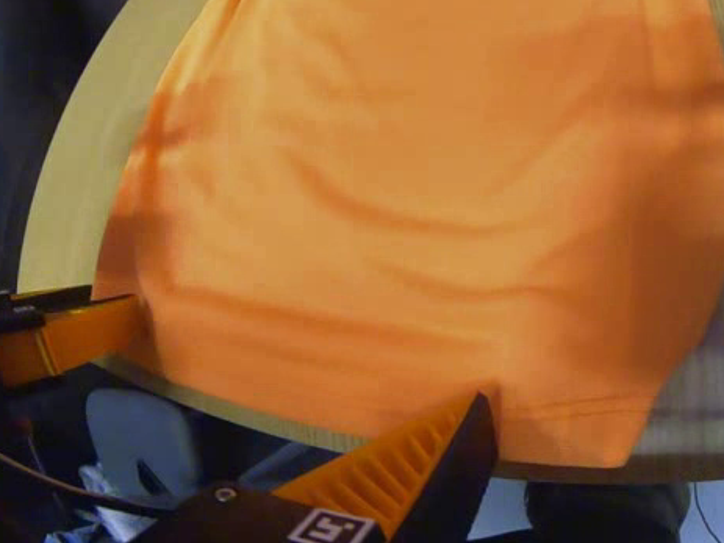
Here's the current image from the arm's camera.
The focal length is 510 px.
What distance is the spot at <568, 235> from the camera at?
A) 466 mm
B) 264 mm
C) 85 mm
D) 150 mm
D
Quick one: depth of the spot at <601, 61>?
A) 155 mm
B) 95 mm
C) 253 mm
A
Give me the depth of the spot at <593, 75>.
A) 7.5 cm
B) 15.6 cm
B
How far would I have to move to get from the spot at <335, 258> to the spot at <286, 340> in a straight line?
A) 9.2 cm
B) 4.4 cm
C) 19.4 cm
B
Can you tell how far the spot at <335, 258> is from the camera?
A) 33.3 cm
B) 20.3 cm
B
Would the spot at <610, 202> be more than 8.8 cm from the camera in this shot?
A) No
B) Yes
B
